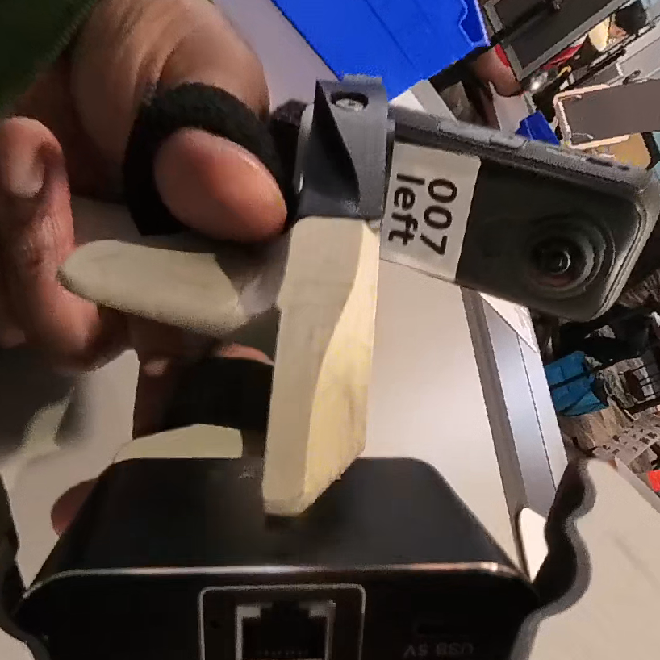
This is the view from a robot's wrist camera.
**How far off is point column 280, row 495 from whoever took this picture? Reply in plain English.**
Around 9.3cm.

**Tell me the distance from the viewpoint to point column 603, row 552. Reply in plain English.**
I'd estimate 9.4cm.

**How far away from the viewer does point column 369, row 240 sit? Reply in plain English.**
It's roughly 12.7cm from the lens.

